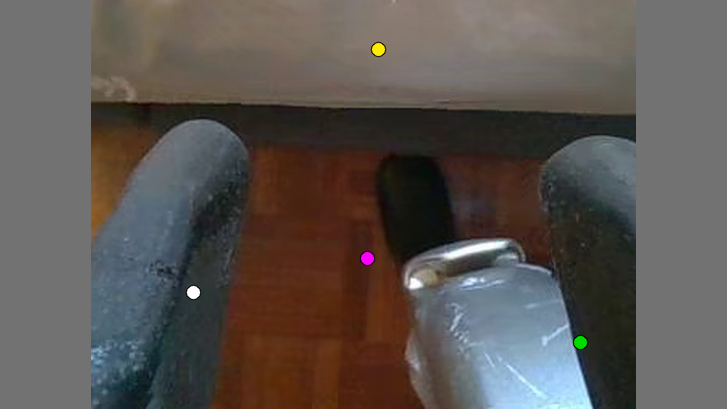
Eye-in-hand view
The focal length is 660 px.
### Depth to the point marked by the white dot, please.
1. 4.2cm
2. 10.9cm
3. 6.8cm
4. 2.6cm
3

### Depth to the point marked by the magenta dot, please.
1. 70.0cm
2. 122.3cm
1

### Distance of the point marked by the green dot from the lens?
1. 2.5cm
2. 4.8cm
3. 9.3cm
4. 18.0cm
3

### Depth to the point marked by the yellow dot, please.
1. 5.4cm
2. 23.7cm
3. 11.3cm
2

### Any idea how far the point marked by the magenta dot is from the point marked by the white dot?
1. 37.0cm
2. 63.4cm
2

